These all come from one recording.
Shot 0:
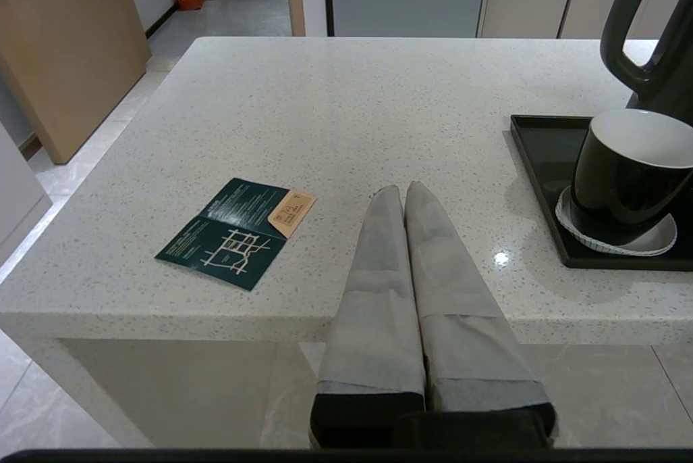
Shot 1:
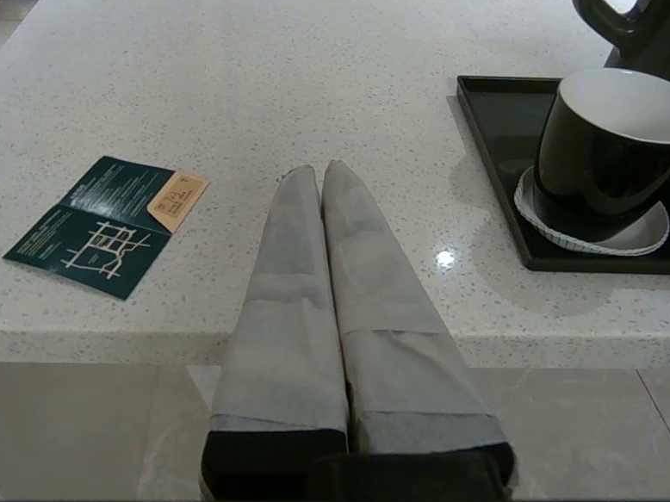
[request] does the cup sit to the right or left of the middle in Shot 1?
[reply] right
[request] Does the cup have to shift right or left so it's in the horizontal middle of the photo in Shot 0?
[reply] left
